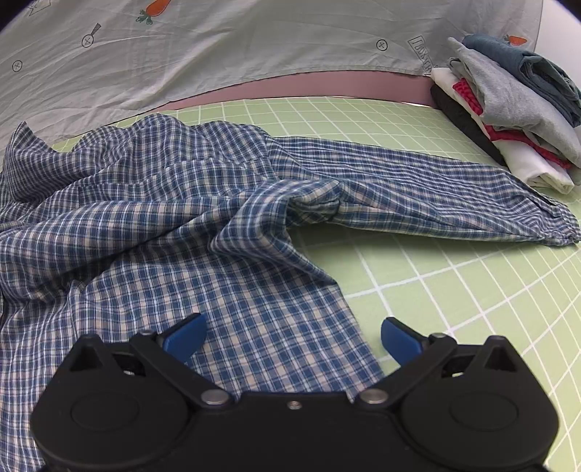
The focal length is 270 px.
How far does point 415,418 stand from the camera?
0.148ft

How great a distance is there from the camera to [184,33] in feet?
0.989

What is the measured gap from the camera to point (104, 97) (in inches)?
12.95

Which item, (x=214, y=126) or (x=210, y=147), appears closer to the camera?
(x=210, y=147)

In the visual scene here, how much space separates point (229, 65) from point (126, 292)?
417 mm

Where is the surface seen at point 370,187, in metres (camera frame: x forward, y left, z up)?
(0.171, -0.049, 0.043)

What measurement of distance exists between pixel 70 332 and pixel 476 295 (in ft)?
0.954

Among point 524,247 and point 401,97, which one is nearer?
point 524,247

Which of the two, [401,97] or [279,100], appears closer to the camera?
[279,100]

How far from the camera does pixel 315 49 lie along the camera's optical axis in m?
0.398

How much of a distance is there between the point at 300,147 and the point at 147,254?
0.201m

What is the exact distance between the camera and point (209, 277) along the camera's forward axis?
0.161m

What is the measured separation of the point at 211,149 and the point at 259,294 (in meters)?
0.153

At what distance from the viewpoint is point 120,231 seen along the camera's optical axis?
0.460 feet

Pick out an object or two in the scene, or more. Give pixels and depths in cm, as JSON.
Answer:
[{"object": "green grid mat", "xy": [454, 283], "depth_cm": 18.0}, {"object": "pale printed sheet", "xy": [218, 47], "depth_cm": 34.3}]

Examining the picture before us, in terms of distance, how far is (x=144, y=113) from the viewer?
367 mm

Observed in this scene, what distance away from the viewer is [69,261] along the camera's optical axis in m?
0.129

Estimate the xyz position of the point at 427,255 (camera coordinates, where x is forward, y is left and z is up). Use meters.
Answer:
(0.197, -0.104, -0.003)
